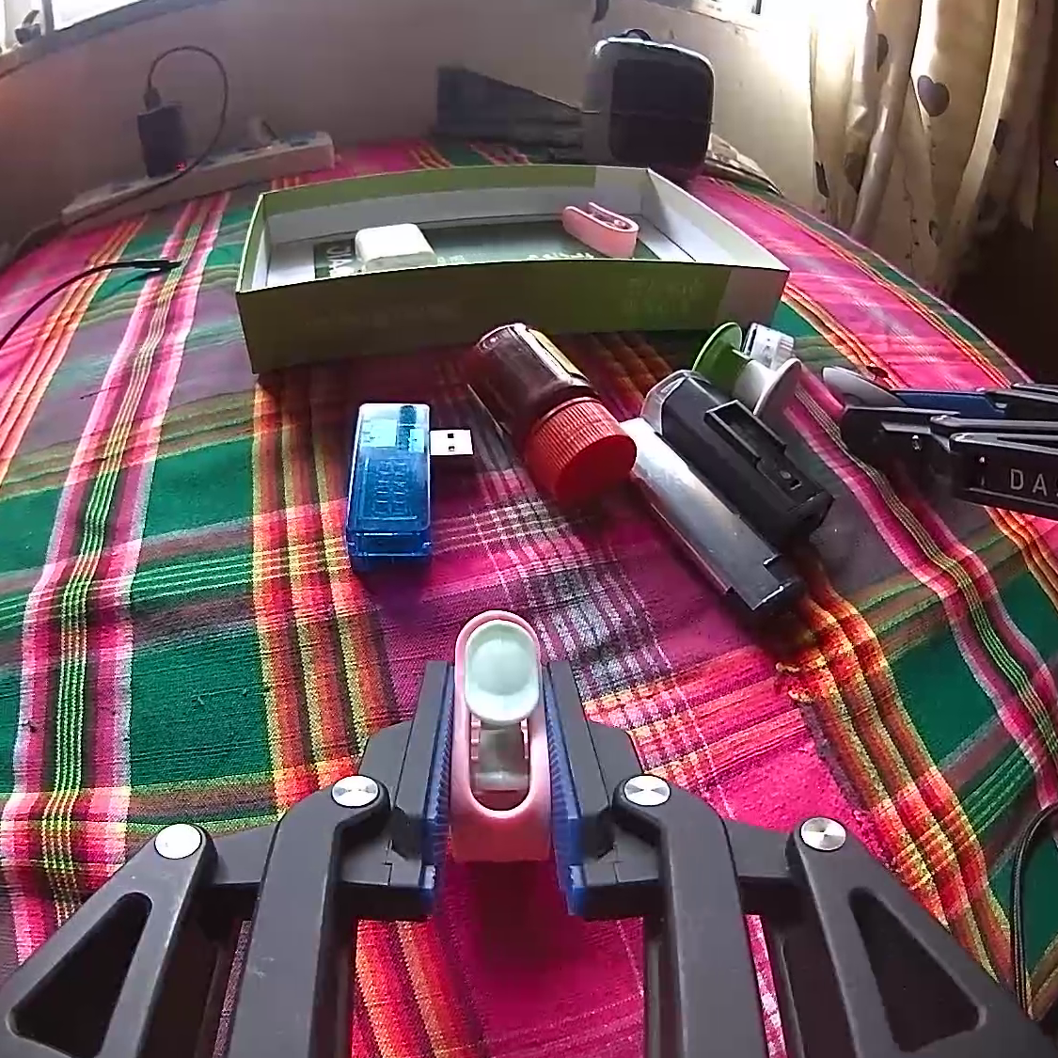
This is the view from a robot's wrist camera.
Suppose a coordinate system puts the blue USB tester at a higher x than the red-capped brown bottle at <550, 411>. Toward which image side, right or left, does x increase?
Left
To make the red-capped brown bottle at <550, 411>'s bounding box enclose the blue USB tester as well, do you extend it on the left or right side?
Left
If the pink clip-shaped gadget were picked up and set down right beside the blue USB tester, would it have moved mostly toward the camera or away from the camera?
Away from the camera
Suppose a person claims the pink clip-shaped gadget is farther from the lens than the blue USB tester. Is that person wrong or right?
Wrong
